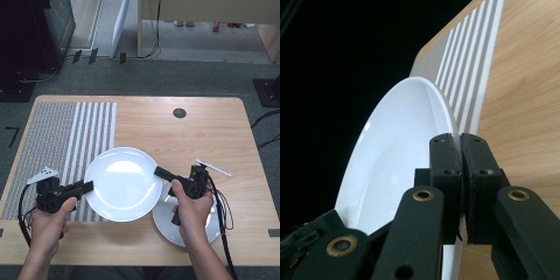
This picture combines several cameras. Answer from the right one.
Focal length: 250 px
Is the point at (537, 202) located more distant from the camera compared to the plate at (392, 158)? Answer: no
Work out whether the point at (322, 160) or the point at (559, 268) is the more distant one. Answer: the point at (322, 160)
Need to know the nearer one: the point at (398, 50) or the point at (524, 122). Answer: the point at (524, 122)
